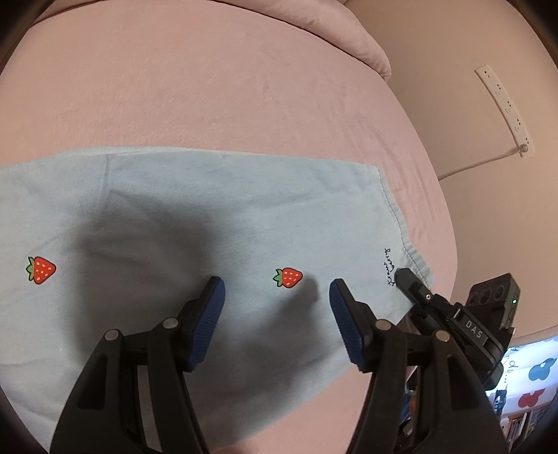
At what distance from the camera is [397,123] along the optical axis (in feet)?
1.16

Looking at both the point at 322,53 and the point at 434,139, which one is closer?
the point at 322,53

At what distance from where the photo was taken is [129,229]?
89 mm

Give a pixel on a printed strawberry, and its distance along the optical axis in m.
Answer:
(287, 277), 0.133 m

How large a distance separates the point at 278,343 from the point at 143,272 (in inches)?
3.43

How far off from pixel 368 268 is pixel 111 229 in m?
0.19

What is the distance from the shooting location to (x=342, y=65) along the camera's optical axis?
305 millimetres

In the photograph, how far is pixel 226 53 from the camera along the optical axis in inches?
6.34

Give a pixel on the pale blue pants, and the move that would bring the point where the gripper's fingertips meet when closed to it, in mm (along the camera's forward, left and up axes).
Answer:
[195, 223], offset (-20, 46, 38)

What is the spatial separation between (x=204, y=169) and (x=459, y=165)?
103.0cm

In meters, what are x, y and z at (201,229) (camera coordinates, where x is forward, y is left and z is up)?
(0.112, 0.043, 0.000)

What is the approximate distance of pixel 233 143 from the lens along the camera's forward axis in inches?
5.53

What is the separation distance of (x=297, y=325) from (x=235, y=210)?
3.21 inches

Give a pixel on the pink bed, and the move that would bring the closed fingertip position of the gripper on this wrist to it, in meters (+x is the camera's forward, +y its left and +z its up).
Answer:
(226,97), offset (0.017, 0.044, 0.142)

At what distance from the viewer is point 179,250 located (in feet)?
0.34

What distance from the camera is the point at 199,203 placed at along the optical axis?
0.373ft

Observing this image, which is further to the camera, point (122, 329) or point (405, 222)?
point (405, 222)

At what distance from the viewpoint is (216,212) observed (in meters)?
0.12

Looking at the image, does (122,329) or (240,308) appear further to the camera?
(240,308)

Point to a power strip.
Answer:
(504, 110)

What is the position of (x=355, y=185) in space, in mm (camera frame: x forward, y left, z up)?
(194, -71, 42)
